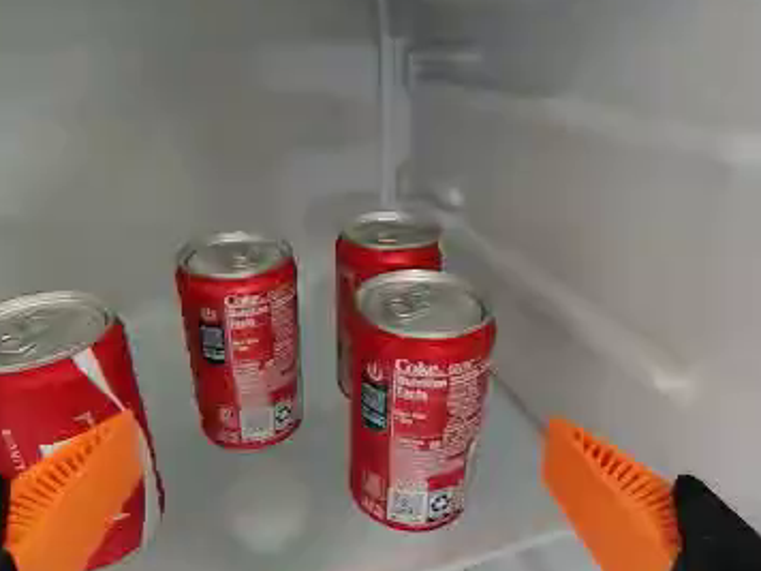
Query: 11 centimetres wide hole, the red metal drink can near (x=424, y=328) pass or not
Result: yes
Query: How far does the camera sit from the red metal drink can near (x=424, y=328)?
Result: 18.5 centimetres
Query: Report the longest visible dimension of the red metal drink can near (x=424, y=328).
Result: 11.2 centimetres
